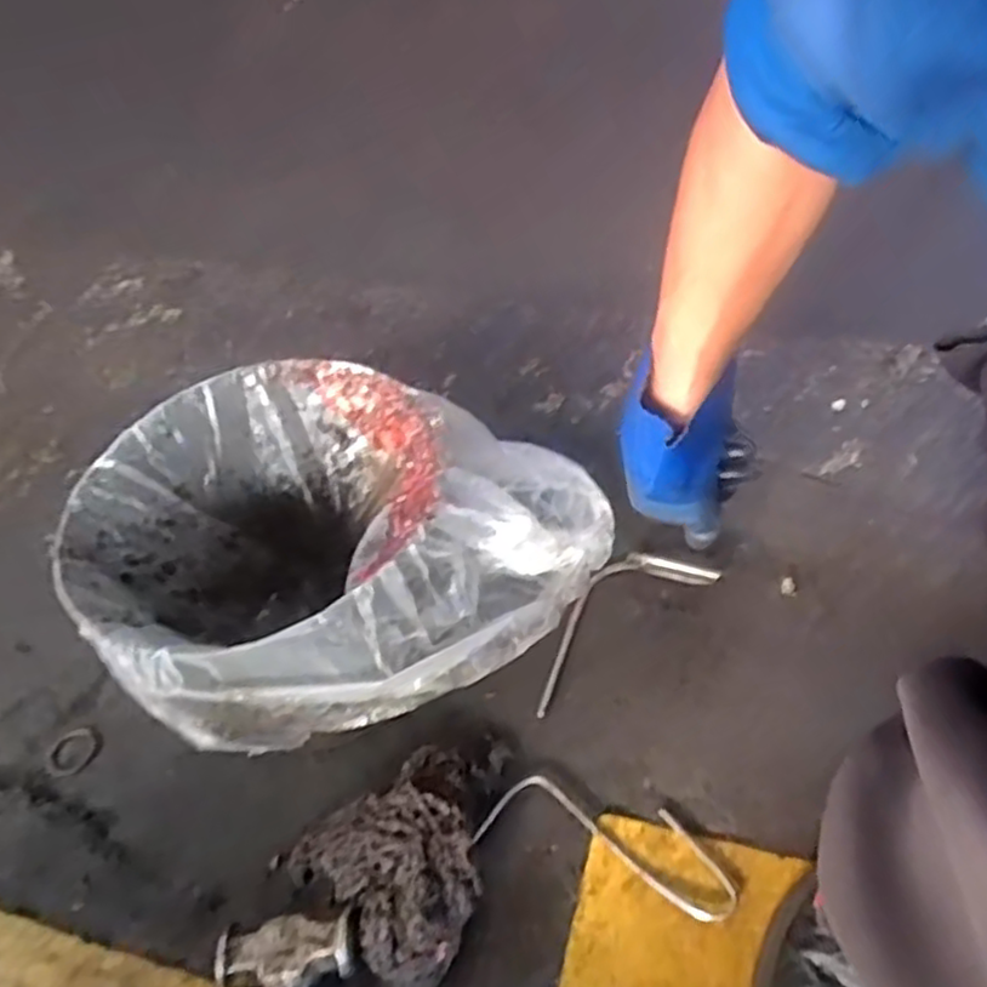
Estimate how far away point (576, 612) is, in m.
0.73
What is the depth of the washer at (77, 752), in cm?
70.0
